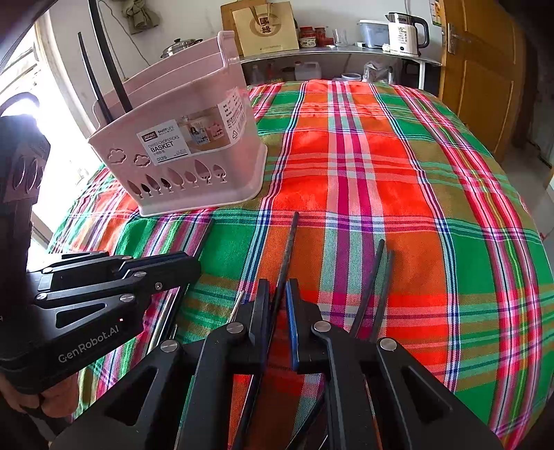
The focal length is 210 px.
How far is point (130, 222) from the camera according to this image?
0.198 m

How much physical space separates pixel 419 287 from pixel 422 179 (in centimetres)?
10.5

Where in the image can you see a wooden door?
[481, 69]

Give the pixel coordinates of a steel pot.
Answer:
(178, 47)

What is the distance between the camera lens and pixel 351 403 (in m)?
0.042

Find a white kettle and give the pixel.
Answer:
(405,35)

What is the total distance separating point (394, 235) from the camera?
13.1 cm

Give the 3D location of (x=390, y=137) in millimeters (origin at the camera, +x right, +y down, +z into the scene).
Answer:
(131, -108, 201)

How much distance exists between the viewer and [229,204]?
183 mm

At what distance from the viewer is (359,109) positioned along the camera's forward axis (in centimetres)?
25.7

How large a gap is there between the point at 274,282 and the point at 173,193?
128 millimetres

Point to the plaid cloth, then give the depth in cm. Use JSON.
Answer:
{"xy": [381, 172], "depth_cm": 16.8}

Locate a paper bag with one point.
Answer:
(266, 27)

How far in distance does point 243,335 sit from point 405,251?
0.113 metres

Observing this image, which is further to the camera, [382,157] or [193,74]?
[382,157]

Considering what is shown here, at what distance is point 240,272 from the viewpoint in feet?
0.462

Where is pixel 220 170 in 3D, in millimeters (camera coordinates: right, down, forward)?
(-44, -49, 160)

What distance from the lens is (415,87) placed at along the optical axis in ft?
2.461

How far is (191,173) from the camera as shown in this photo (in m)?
0.163

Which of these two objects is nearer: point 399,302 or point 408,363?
point 408,363

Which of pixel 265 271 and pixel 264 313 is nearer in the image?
pixel 264 313

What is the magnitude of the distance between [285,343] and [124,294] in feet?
0.291
